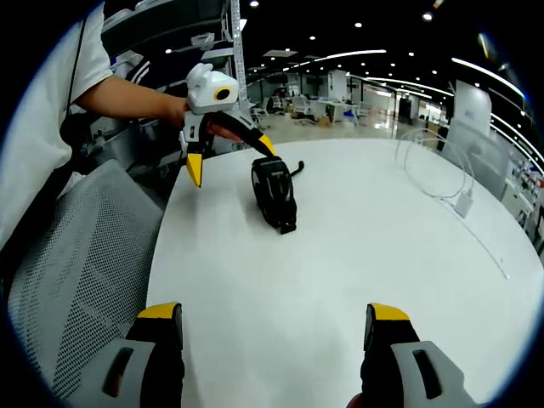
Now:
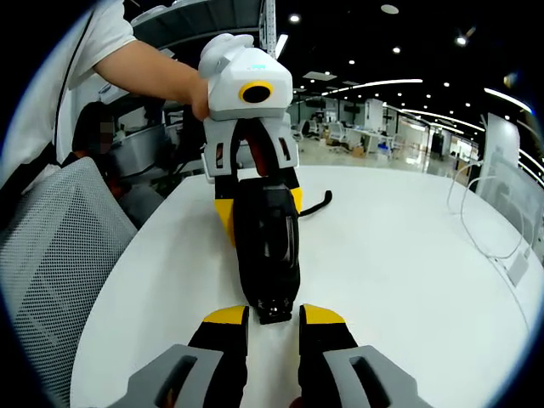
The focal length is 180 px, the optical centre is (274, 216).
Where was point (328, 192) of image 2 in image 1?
[301, 162]
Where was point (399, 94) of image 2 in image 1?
[363, 64]
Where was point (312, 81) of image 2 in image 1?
[272, 58]
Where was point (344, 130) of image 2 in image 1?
[308, 102]
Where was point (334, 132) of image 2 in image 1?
[298, 105]
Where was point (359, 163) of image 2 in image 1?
[326, 134]
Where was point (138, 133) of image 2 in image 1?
[116, 135]
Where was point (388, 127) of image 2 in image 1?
[352, 96]
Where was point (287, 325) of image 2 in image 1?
[294, 237]
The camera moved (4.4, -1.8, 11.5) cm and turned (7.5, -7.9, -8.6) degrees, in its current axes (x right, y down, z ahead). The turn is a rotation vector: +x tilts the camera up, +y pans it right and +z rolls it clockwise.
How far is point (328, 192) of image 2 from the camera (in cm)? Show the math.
Match in image 1: (301, 162)
Lens distortion: small
Corrected for the turn = (301, 162) rotated by (-7.5, 7.9, 8.6) degrees = (332, 192)
Disparity in x = 332 − 328 = 4 px, too small to triangulate
Estimated depth ≈ 30.8 cm
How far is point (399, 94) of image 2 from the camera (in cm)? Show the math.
Match in image 1: (363, 64)
Lens distortion: too large to triangulate
Estimated depth ≈ 348.3 cm
